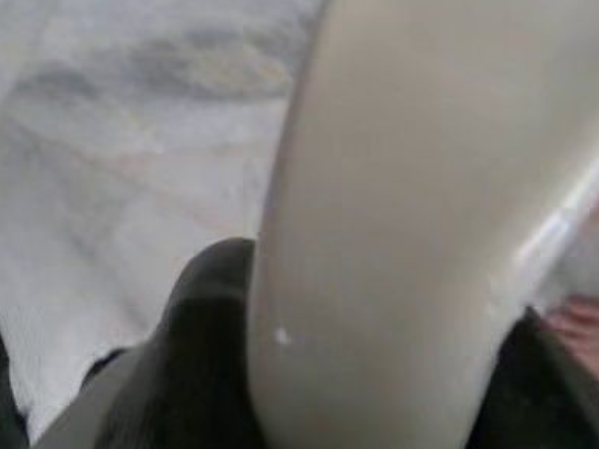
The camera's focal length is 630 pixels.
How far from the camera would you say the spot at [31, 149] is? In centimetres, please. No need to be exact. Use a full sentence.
In this image, the depth of the spot at [31, 149] is roughly 62 cm.
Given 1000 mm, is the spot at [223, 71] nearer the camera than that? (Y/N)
Y
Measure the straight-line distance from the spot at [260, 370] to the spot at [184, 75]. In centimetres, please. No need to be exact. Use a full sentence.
From the spot at [260, 370] to the spot at [184, 75] it is 60 cm.
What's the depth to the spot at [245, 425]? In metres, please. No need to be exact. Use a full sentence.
The spot at [245, 425] lies at roughly 0.05 m from the camera.
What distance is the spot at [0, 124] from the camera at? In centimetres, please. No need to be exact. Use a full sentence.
Measured from the camera, the spot at [0, 124] is 62 cm away.
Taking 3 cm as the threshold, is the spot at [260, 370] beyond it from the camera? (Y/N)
Y
